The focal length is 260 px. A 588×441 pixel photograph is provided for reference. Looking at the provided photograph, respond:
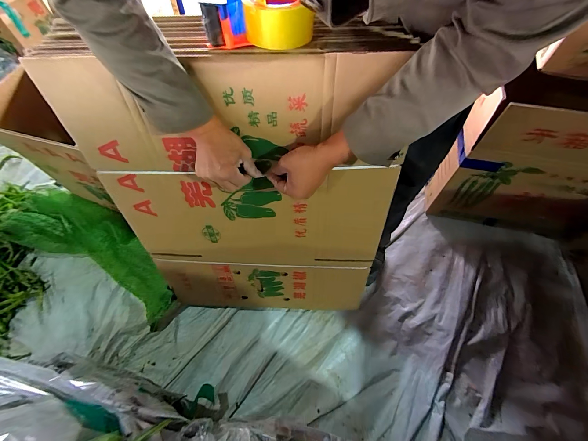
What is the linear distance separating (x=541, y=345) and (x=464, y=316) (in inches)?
9.59

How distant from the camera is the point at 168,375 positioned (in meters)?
0.856

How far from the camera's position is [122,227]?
1.070m

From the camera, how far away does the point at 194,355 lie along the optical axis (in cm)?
89.2

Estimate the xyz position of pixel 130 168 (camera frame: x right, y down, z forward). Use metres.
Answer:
(-0.337, -0.108, 0.538)

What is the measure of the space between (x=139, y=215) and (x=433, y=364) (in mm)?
976

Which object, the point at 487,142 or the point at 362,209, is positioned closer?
the point at 362,209

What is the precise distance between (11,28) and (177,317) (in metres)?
2.003

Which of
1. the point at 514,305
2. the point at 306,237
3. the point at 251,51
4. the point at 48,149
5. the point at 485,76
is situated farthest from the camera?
the point at 514,305

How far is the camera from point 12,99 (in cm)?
87.8

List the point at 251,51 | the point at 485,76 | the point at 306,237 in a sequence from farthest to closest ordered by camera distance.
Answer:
the point at 306,237, the point at 251,51, the point at 485,76

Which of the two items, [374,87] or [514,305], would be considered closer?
[374,87]

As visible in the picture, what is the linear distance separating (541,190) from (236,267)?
102.6cm

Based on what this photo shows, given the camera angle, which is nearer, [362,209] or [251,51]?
[251,51]

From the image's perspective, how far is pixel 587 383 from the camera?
31.95 inches

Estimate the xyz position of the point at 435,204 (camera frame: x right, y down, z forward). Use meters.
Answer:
(0.586, -0.067, 1.084)

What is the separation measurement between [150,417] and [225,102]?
1.917 feet

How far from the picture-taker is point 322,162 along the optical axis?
41.5 centimetres

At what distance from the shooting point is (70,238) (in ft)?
3.438

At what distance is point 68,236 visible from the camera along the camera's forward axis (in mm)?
1052

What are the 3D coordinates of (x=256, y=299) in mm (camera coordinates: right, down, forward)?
(-128, 272, 898)

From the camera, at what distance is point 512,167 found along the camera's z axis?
2.715ft

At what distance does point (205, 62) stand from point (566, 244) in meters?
1.411
